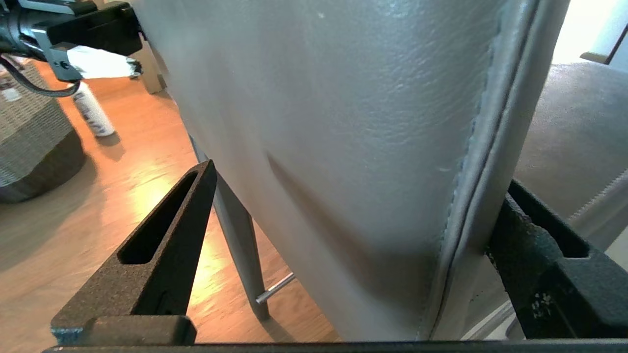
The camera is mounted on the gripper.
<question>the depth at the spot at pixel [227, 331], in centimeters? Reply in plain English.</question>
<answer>Along the camera's viewing axis, the spot at pixel [227, 331] is 69.7 cm out.</answer>
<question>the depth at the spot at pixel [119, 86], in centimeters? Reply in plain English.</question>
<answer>Along the camera's viewing axis, the spot at pixel [119, 86] is 171.5 cm out.</answer>
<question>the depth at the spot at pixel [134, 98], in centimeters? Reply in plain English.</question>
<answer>Along the camera's viewing axis, the spot at pixel [134, 98] is 159.3 cm out.</answer>
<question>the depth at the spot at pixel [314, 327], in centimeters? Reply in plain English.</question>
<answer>Along the camera's viewing axis, the spot at pixel [314, 327] is 69.1 cm out.</answer>
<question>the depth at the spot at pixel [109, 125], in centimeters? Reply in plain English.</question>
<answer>Along the camera's viewing axis, the spot at pixel [109, 125] is 133.8 cm out.</answer>
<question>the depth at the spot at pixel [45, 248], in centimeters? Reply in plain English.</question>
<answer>Along the camera's viewing axis, the spot at pixel [45, 248] is 90.3 cm out.</answer>
